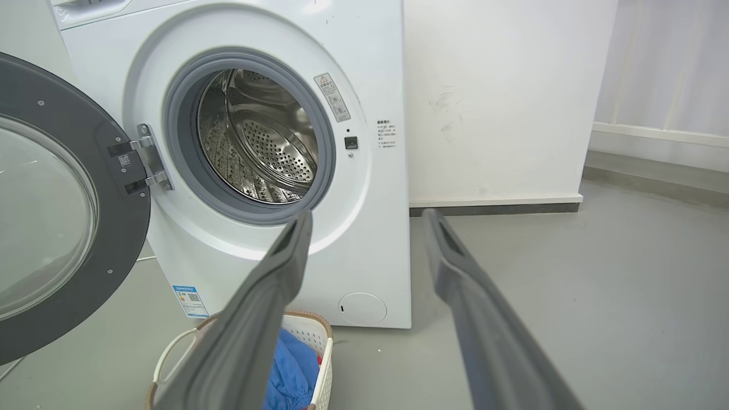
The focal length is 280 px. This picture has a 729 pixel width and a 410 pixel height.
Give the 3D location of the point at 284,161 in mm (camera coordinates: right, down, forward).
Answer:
(-258, -132, 935)

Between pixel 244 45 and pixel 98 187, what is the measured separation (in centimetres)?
35.1

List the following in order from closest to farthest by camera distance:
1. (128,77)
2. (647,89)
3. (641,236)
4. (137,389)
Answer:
(128,77)
(137,389)
(641,236)
(647,89)

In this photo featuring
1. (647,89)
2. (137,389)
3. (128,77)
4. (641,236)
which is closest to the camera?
(128,77)

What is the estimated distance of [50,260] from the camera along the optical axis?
1.418 feet

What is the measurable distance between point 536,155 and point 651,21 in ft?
2.747

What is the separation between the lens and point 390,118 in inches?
17.79

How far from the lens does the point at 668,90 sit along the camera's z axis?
116.0cm

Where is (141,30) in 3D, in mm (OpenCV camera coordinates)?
(-362, -280, 448)

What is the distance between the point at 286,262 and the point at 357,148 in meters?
0.429

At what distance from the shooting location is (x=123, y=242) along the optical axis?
1.706 feet

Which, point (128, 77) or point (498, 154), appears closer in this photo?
point (128, 77)

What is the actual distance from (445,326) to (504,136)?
70.0 centimetres

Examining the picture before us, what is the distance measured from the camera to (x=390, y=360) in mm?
635

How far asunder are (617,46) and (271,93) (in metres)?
1.526

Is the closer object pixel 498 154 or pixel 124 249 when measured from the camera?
pixel 124 249

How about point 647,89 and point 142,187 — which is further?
point 647,89

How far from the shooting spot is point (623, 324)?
0.641 metres

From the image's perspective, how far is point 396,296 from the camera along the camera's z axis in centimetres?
62.4

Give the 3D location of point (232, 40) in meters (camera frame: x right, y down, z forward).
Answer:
(-0.210, -0.259, 0.449)

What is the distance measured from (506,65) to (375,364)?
96.7 centimetres

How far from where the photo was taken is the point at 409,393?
566 millimetres

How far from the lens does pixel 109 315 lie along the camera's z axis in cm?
84.8
